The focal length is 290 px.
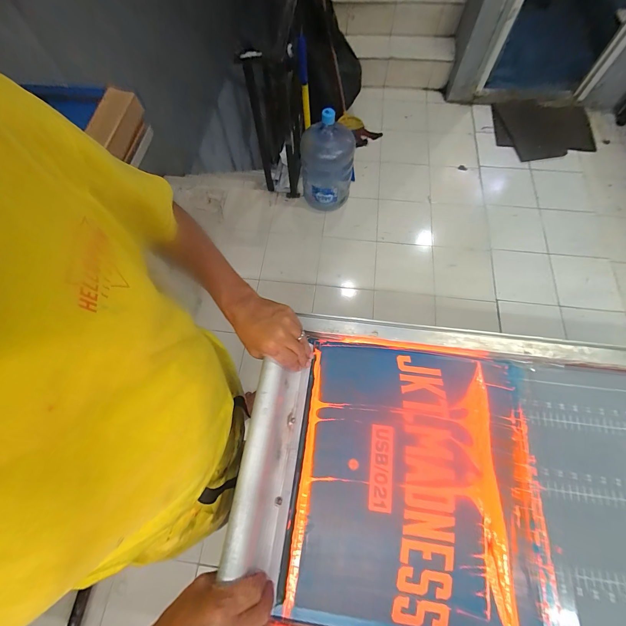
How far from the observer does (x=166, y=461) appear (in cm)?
28.2

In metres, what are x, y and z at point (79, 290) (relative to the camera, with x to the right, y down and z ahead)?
(-0.164, -0.015, 0.202)

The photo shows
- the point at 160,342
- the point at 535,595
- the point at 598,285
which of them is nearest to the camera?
the point at 160,342

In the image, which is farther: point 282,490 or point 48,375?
point 282,490

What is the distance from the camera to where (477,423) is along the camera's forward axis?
0.462m

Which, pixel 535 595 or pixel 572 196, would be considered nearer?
pixel 535 595

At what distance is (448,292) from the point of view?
141.9 cm

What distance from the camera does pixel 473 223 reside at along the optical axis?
154.3 centimetres

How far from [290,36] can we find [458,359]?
1344mm

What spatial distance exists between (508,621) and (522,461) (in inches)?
7.70

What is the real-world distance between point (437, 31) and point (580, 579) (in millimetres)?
2549

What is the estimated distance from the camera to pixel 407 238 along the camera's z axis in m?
1.515

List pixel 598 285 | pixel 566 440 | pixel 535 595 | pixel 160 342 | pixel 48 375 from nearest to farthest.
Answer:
1. pixel 48 375
2. pixel 160 342
3. pixel 535 595
4. pixel 566 440
5. pixel 598 285

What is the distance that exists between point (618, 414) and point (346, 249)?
48.49 inches

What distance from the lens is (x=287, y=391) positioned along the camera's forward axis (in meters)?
0.421

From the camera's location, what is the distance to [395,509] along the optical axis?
421 mm

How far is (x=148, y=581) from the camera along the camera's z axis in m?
1.040

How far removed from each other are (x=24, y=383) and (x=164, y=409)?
0.425 ft

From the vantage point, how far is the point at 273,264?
1531 millimetres

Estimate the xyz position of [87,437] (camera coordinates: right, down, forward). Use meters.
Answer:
(-0.161, 0.089, 0.206)

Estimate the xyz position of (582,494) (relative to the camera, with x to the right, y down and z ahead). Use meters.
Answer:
(0.391, 0.263, 0.418)

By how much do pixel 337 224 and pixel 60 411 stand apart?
1.523 m

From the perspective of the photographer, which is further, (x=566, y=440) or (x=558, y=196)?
(x=558, y=196)
